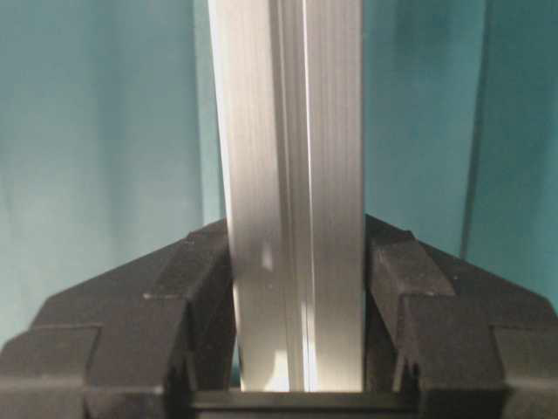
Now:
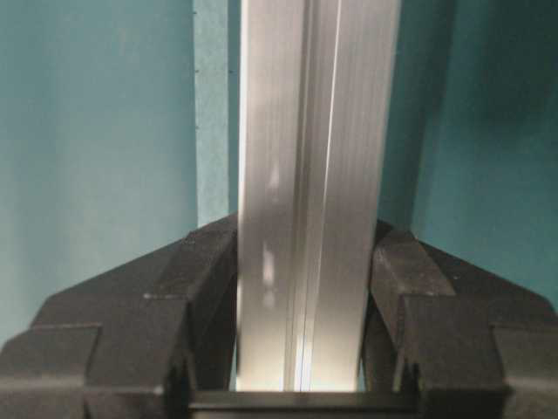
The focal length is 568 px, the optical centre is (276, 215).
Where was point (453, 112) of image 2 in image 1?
hidden
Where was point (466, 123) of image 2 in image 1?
hidden
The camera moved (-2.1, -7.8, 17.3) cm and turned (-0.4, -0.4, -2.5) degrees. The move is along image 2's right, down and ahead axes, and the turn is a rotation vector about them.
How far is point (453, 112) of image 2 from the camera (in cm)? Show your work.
Same point in image 1: hidden, so can't triangulate
Estimated depth ≈ 20.2 cm
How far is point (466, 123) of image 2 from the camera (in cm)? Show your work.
Same point in image 1: hidden, so can't triangulate
Estimated depth ≈ 20.3 cm
